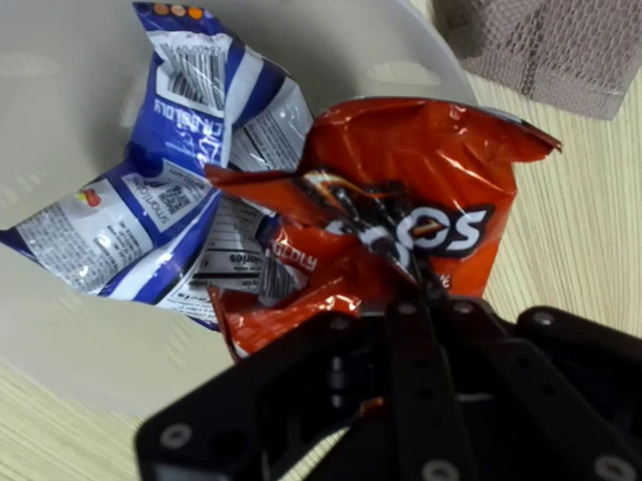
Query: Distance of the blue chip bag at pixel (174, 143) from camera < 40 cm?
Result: Yes.
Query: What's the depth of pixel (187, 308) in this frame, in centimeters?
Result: Roughly 20.7 cm.
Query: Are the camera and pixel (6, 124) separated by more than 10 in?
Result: No.
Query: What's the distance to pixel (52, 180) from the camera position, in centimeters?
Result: Roughly 24.4 cm.
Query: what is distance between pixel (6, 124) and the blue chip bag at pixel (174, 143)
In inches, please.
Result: Roughly 2.3 in.
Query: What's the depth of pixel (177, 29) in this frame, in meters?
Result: Roughly 0.176 m.
